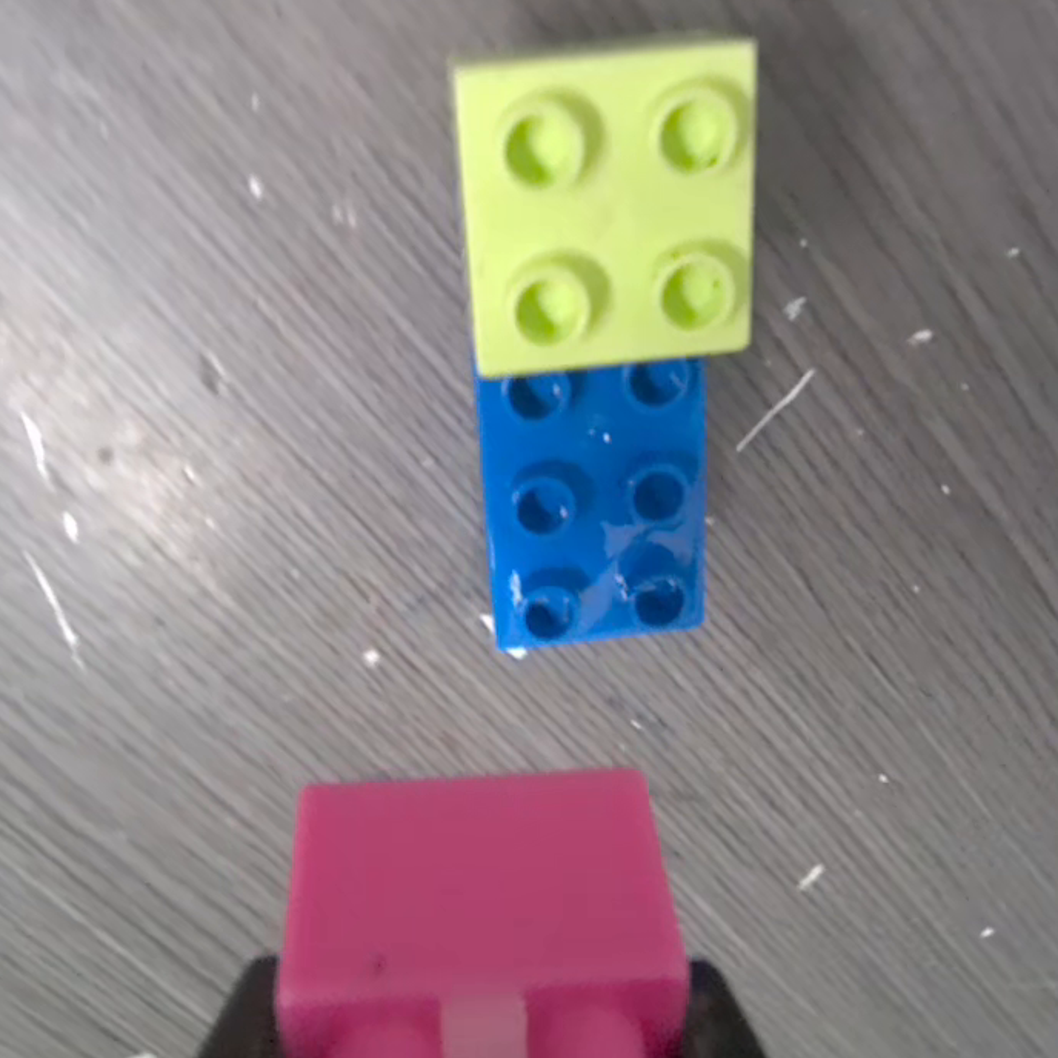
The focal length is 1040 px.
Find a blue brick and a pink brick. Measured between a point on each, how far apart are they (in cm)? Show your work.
Blue brick: at (598, 435), depth ≈ 14.1 cm
Pink brick: at (486, 948), depth ≈ 8.4 cm
Difference across the image ≈ 4.0 cm
Depth difference = 14.1 - 8.4 = 5.7 cm
Total distance = sqrt(difference across the image^2 + depth difference^2) = sqrt(4.0^2 + 5.7^2) = 7.0 cm
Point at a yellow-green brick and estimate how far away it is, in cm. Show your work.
Position in the image: (609, 140)
Edges: (465, 218), (752, 194)
Apparent size = sqrt((752 - 465)^2 + (218 - 194)^2) = 288 px
Actual size ≈ 3.1 cm
Distance = focal length * actual size / apparent size = 1040 * 3.1 / 288 = 11.2 cm
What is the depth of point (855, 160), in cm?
15.2
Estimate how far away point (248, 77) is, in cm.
14.1
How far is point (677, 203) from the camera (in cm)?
11.0
